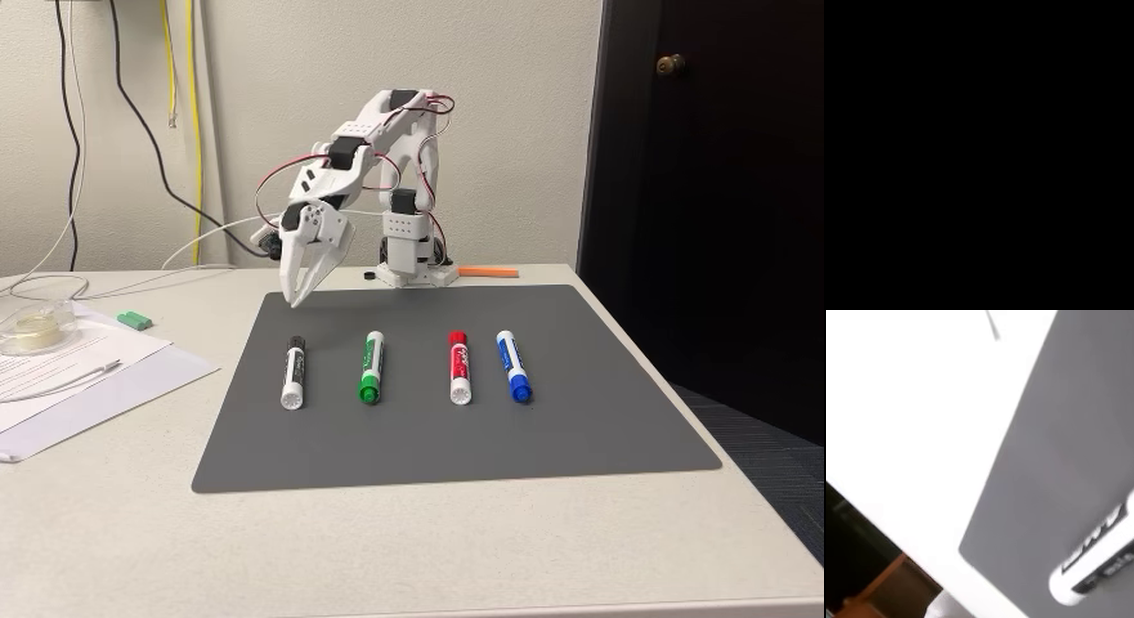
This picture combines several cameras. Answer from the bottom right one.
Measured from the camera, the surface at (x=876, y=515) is 38.0 cm away.
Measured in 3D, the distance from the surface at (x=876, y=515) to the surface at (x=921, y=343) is 25.2 cm.
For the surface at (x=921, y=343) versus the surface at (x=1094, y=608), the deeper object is the surface at (x=1094, y=608).
